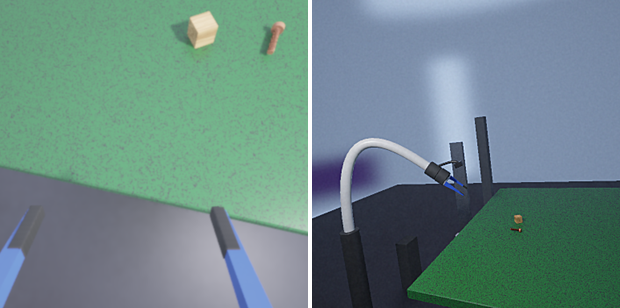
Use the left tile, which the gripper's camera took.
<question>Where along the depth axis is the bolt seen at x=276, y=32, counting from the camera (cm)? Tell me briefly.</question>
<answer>Along the camera's viewing axis, the bolt seen at x=276, y=32 is 31.9 cm out.</answer>
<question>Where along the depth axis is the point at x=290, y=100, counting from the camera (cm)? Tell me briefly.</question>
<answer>Along the camera's viewing axis, the point at x=290, y=100 is 30.0 cm out.</answer>
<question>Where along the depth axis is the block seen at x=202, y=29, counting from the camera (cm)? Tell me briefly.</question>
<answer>Along the camera's viewing axis, the block seen at x=202, y=29 is 30.2 cm out.</answer>
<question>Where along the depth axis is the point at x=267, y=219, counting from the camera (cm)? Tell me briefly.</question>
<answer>Along the camera's viewing axis, the point at x=267, y=219 is 25.6 cm out.</answer>
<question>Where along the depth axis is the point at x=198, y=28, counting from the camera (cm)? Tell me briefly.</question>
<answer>Along the camera's viewing axis, the point at x=198, y=28 is 30.2 cm out.</answer>
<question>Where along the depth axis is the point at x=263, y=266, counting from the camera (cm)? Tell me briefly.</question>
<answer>Along the camera's viewing axis, the point at x=263, y=266 is 109.4 cm out.</answer>
